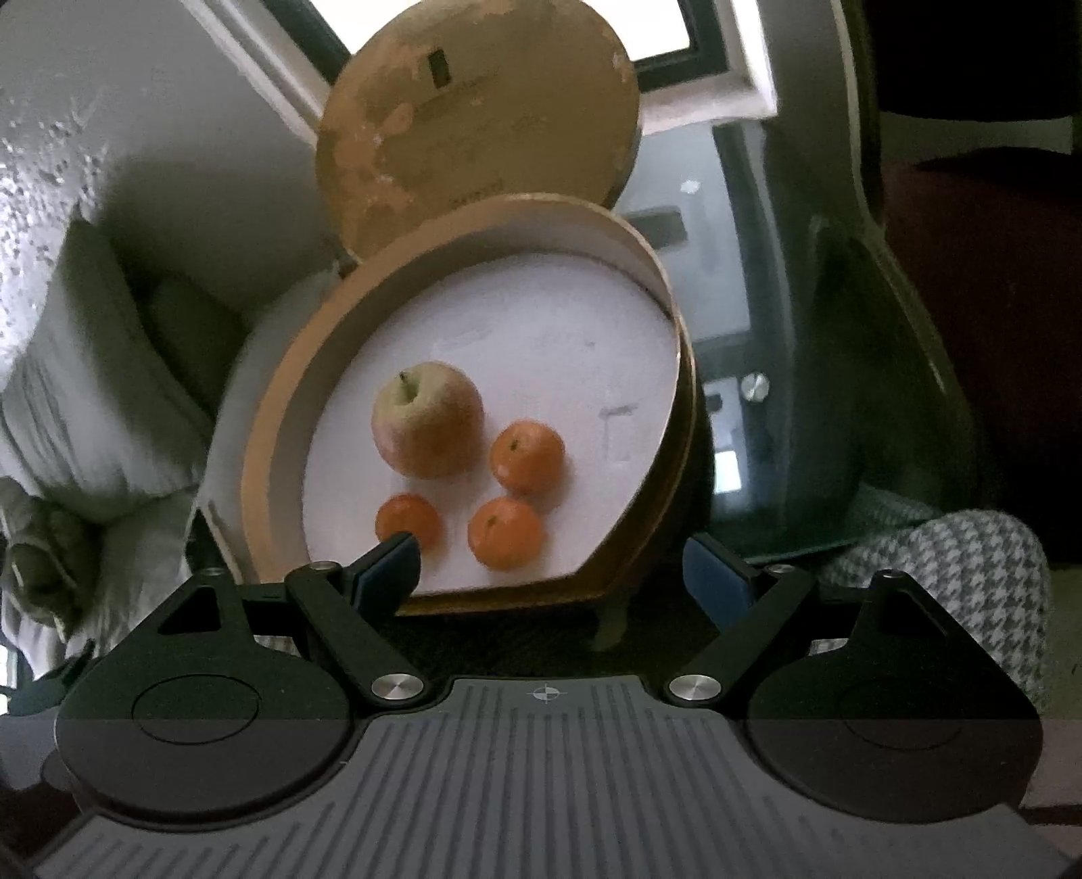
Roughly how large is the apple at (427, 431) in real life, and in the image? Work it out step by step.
Real size ~ 7.6 cm
Edge pixels: (427, 362), (427, 478)
Apparent size = 478 - 362 = 116 px
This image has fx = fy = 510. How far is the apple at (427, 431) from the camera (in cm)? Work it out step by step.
Depth = focal length * real size / apparent size = 510 * 7.6 / 116 = 33.4 cm
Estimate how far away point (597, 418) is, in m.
0.327
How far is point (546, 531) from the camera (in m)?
0.304
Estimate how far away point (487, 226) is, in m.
0.410
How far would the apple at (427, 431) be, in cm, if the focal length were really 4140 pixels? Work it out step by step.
Depth = focal length * real size / apparent size = 4140 * 7.6 / 116 = 271.2 cm
